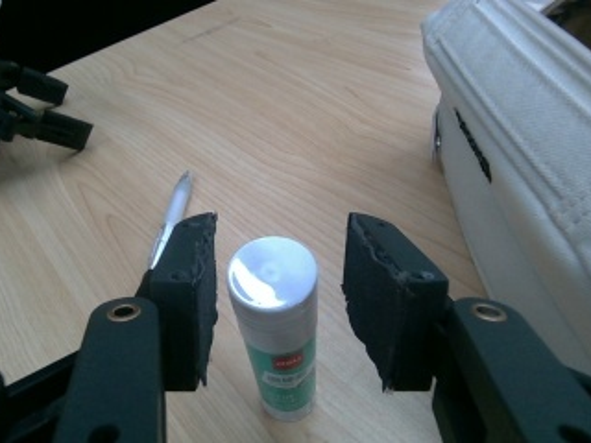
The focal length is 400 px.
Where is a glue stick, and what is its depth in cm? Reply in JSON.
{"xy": [272, 268], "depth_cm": 11.1}
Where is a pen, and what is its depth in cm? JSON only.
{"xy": [180, 198], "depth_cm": 26.6}
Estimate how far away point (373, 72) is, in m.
0.356
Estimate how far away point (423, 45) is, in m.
0.206
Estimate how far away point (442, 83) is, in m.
0.187
